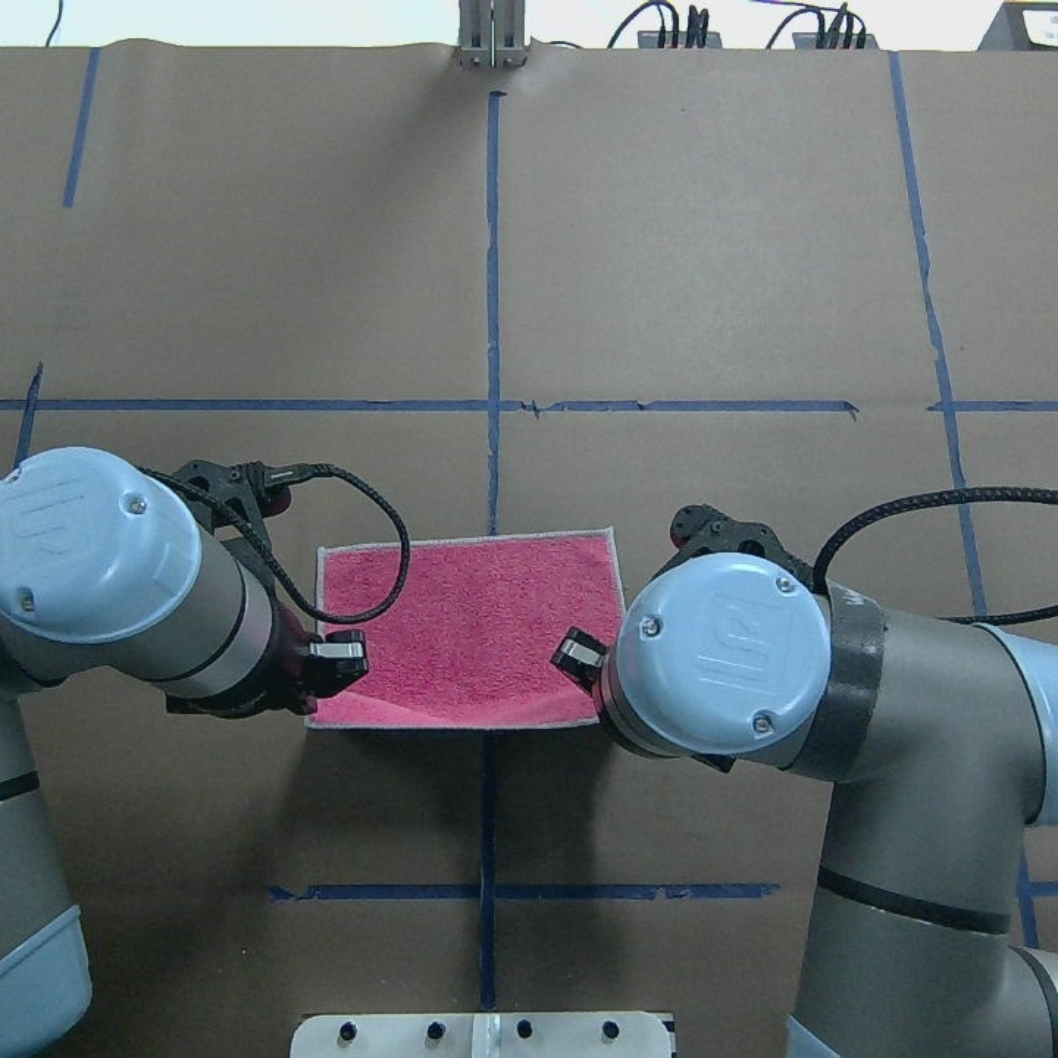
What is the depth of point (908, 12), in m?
1.201
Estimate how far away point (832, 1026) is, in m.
0.397
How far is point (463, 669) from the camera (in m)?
0.812
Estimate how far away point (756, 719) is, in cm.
37.9
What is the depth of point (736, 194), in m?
0.979
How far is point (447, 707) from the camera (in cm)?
79.4
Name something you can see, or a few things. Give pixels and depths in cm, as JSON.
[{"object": "black flat box", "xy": [1016, 27], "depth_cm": 110.8}, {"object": "aluminium frame post", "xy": [491, 33], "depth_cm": 98.9}]
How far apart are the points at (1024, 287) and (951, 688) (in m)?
0.680
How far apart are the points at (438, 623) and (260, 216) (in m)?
0.439
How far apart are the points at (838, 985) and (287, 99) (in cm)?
93.5
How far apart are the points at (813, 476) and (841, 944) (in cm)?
53.1
